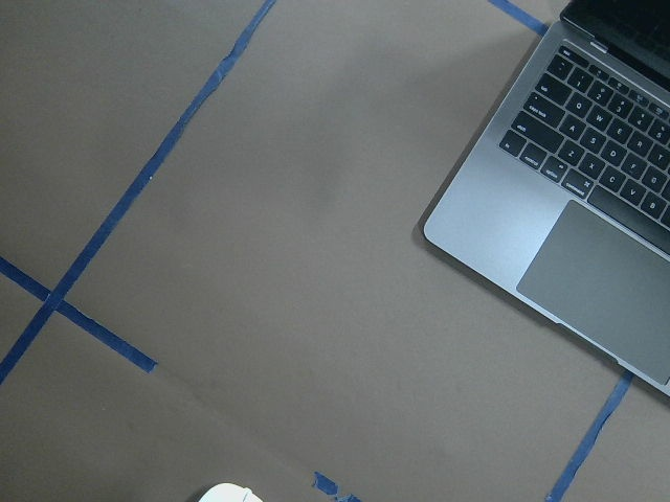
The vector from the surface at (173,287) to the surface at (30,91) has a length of 19 cm.
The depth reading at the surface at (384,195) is 38 cm.
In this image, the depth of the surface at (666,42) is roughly 39 cm.
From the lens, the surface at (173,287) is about 37 cm away.
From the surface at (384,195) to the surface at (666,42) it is 26 cm.
